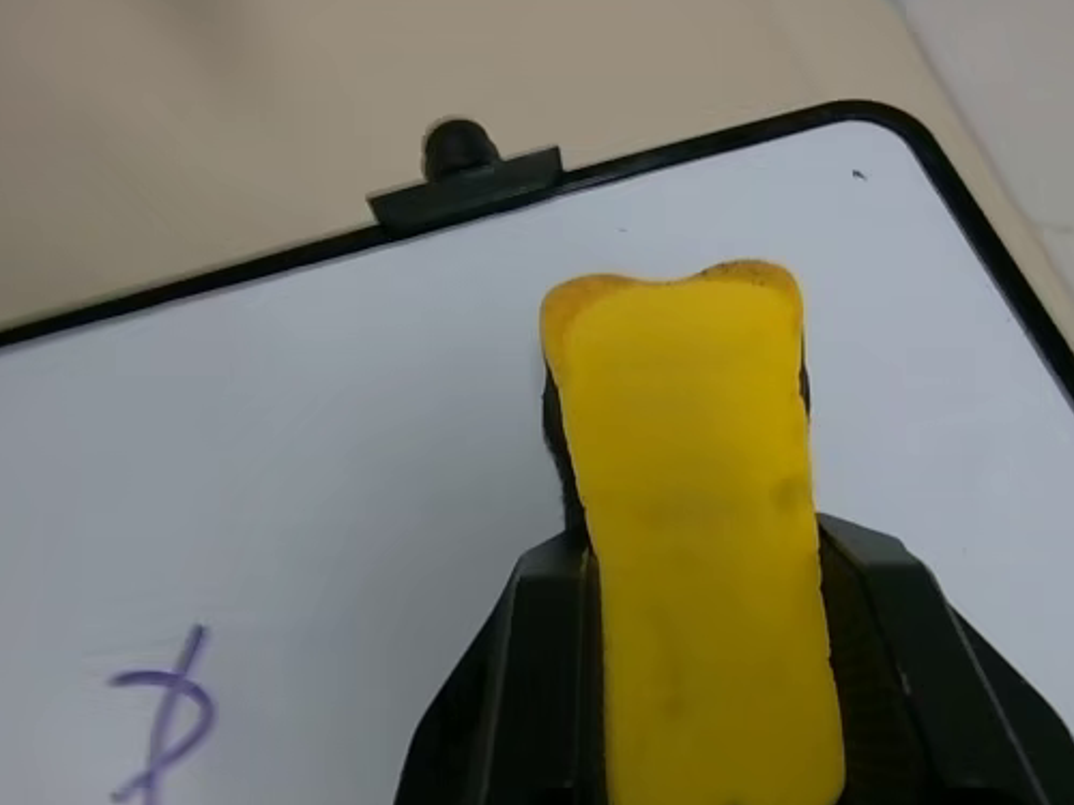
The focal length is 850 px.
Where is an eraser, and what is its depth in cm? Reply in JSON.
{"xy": [699, 563], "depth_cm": 8.8}
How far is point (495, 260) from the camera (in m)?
0.13
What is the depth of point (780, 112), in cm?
16.1
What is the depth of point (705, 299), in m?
0.10
